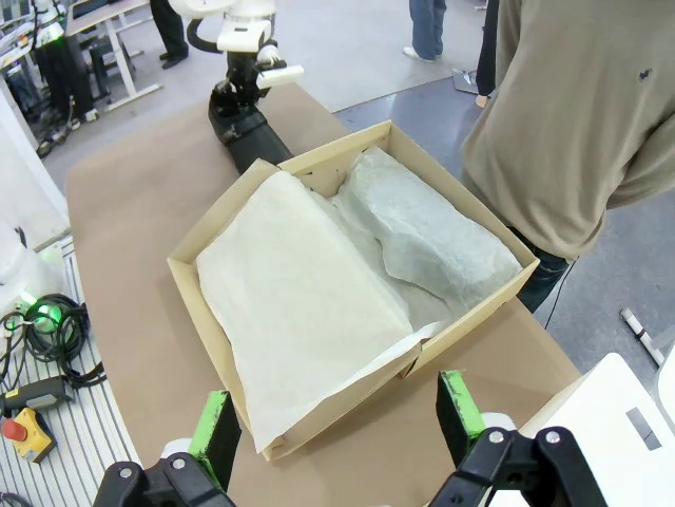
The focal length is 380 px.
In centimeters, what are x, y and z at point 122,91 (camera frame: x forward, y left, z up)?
(235.0, 154.4, 128.5)

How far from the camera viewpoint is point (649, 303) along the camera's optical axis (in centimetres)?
124.6

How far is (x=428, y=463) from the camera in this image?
40.9 centimetres

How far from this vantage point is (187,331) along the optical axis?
0.544m

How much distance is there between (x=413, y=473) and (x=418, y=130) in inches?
72.11

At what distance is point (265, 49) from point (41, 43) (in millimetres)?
2351

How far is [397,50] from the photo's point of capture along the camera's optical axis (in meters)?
2.333

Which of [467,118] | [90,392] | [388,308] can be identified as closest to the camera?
[388,308]

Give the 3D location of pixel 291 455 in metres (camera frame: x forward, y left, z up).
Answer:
(0.437, 0.050, -0.236)

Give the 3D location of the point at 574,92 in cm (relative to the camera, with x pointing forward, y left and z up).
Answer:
(35.7, -28.6, 20.4)

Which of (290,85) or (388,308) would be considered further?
(290,85)

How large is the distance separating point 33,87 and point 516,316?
3353 mm

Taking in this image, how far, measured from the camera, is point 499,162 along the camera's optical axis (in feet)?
1.708

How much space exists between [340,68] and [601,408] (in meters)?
2.418

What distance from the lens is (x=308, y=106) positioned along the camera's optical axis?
2.556ft

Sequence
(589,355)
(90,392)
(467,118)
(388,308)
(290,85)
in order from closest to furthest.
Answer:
(388,308) < (90,392) < (290,85) < (589,355) < (467,118)

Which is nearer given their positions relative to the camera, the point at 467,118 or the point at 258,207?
the point at 258,207

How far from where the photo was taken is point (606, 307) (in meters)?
1.277

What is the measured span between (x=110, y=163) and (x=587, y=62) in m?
0.955

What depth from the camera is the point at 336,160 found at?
21.19 inches

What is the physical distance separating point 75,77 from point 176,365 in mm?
2452

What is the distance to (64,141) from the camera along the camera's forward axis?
2.185 metres
